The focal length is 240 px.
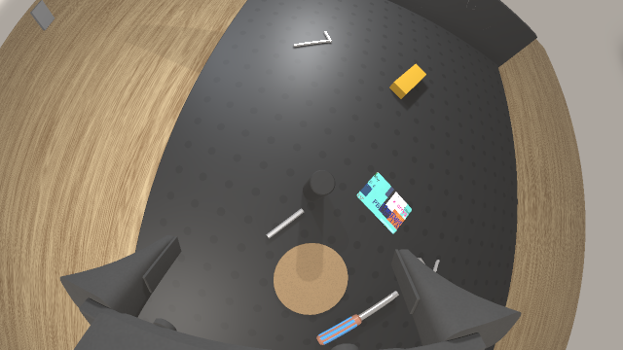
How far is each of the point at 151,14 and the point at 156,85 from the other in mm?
765

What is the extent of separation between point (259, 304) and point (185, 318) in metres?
0.112

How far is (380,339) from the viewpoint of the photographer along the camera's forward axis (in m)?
0.300

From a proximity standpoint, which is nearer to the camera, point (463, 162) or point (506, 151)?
point (463, 162)

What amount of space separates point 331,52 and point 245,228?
339 millimetres

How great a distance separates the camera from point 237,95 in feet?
1.137

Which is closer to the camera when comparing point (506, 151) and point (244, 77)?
point (244, 77)

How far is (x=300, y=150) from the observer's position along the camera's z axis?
34.5 cm

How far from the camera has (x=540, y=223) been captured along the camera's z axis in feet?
4.870

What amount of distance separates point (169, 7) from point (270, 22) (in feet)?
5.321

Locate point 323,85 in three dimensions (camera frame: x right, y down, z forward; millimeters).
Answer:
(21, -152, 380)

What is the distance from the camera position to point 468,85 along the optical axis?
0.471m

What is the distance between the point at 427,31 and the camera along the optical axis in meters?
0.490

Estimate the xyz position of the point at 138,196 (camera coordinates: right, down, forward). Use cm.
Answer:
(-85.9, 10.9, 96.1)

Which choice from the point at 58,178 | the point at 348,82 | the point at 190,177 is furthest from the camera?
the point at 58,178

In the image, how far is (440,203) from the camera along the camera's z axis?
37.3 cm

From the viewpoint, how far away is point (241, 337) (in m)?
0.267
